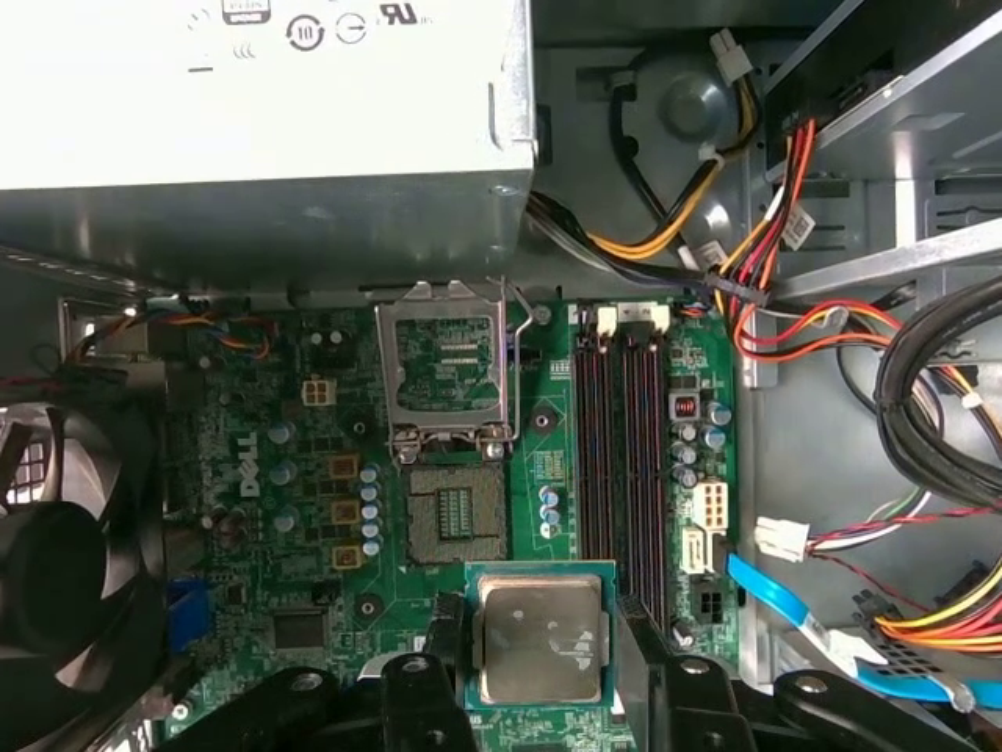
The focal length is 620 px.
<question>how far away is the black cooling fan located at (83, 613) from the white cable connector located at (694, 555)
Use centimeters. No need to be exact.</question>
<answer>It's about 21cm.</answer>
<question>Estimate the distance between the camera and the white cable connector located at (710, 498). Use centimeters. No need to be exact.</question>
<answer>25cm, roughly.</answer>
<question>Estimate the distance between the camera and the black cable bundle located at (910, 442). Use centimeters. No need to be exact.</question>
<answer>22cm.</answer>
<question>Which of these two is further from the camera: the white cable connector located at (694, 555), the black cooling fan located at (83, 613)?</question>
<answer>The white cable connector, it's more distant.</answer>
